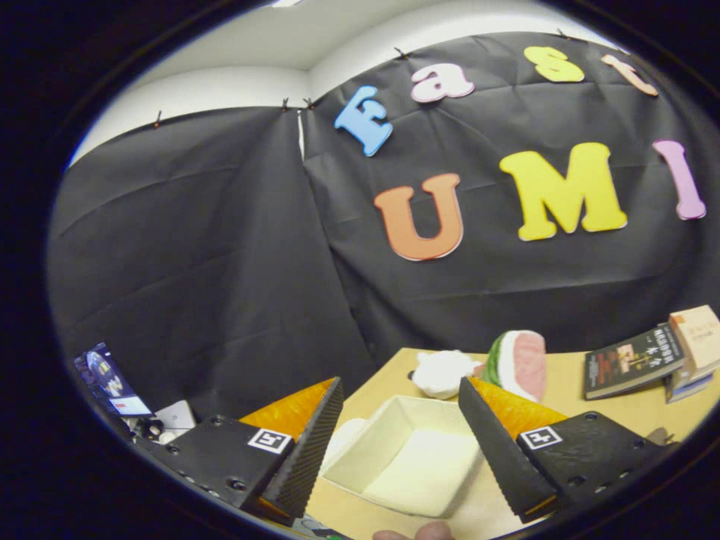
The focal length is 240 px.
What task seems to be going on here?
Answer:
A gripper seems to be moving near a container on a table, perhaps to pick it up or put something in it.
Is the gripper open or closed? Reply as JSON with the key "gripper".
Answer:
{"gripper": "open"}
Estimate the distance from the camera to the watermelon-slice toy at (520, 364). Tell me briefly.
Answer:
I'd say 0.386 m.
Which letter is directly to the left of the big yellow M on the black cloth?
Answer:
The orange U
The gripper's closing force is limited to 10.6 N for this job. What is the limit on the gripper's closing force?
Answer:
10.6 N
